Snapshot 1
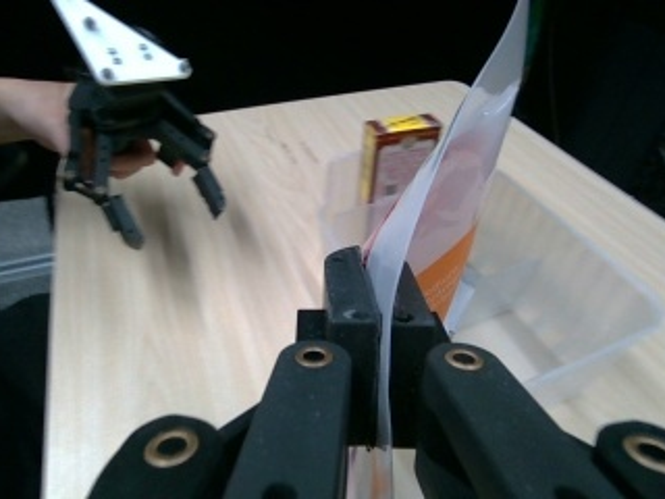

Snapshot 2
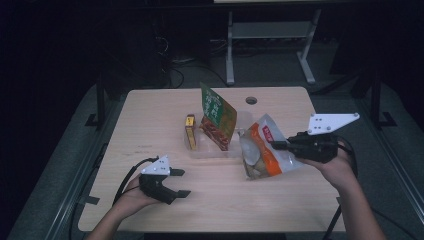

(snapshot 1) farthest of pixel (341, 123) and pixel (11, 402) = pixel (341, 123)
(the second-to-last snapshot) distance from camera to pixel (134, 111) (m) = 0.336
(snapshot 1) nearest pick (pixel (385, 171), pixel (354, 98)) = pixel (385, 171)
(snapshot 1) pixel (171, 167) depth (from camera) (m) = 0.390
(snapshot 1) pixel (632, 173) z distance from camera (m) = 1.312
